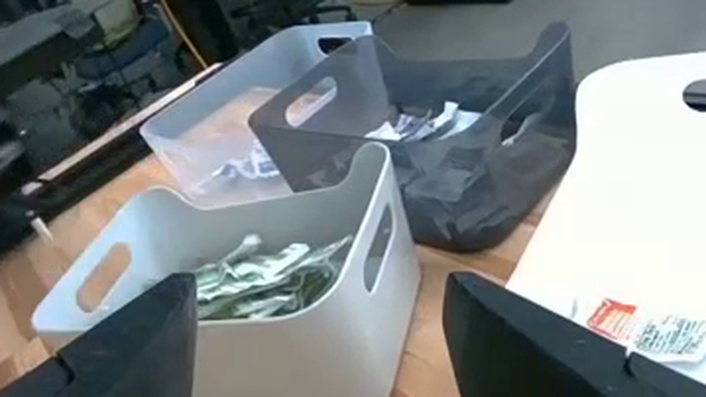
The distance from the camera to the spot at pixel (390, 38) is 361 cm.
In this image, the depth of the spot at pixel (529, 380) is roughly 8 cm.
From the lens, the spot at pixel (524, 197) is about 41 cm away.
